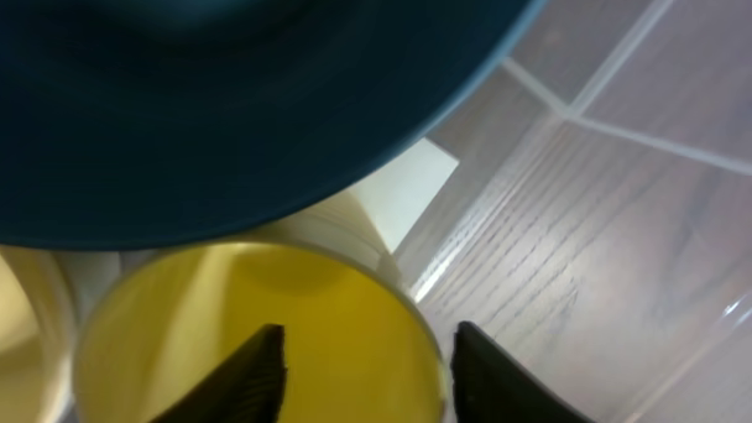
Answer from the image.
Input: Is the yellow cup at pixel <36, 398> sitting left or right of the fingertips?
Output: left
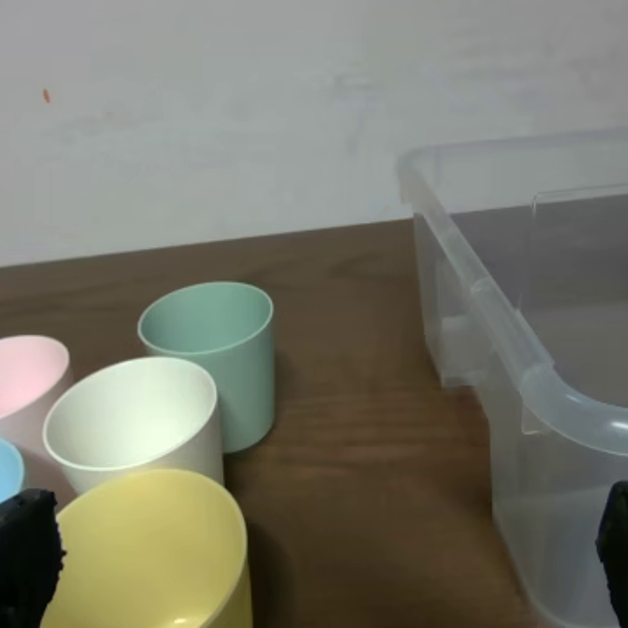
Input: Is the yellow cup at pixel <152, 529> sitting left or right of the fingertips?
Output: left
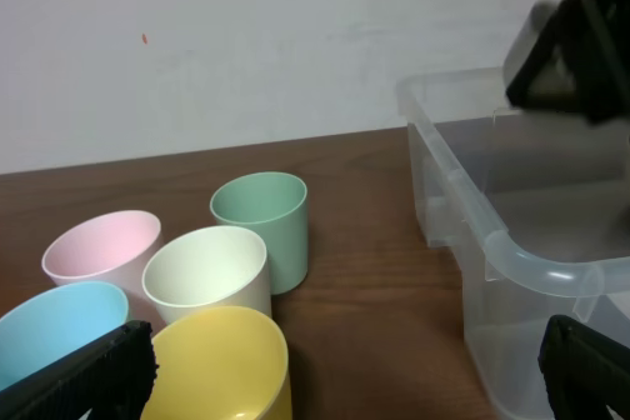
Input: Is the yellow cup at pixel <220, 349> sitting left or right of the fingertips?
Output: left
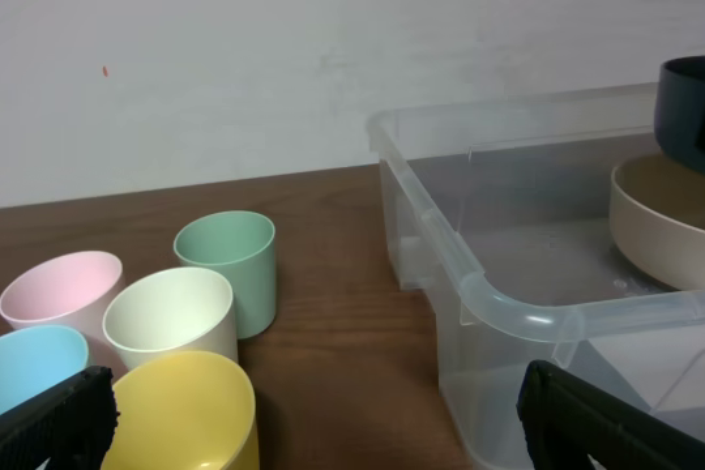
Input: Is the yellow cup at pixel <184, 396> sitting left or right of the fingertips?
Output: left
